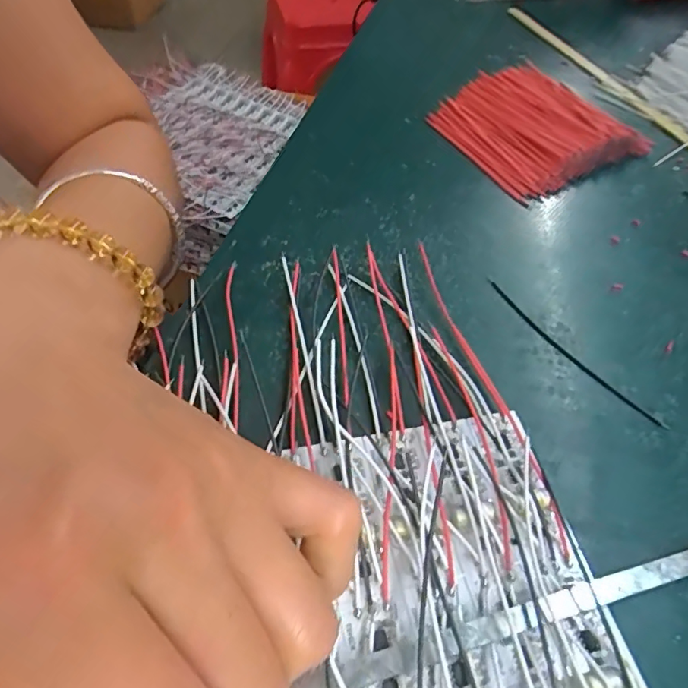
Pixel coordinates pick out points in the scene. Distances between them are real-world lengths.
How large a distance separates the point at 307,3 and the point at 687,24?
0.724 metres

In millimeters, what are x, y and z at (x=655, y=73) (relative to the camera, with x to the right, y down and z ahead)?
(185, -161, 302)

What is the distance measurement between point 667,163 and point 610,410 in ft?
0.523

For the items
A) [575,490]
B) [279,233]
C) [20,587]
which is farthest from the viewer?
[279,233]

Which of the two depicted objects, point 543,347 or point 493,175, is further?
point 493,175

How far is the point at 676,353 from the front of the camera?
0.193 metres

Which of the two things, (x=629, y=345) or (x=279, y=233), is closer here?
(x=629, y=345)

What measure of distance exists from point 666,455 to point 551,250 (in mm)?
99

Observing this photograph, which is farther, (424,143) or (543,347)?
(424,143)

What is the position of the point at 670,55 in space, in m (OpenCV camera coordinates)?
(0.193, -0.170, 0.300)

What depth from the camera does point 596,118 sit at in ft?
0.894

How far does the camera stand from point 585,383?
0.599 feet

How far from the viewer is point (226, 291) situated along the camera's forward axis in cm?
19.8

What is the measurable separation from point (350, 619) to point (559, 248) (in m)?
0.176

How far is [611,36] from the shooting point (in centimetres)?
34.0

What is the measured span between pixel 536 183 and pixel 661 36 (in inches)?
7.31

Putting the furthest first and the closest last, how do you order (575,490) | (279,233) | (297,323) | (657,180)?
(657,180) → (279,233) → (297,323) → (575,490)

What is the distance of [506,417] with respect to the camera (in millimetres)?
168

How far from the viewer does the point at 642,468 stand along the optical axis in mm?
164

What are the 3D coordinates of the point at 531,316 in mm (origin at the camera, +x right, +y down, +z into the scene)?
(74, -11, 202)

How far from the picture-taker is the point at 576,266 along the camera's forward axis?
222 millimetres

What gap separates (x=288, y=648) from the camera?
101mm

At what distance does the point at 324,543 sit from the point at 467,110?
256 mm
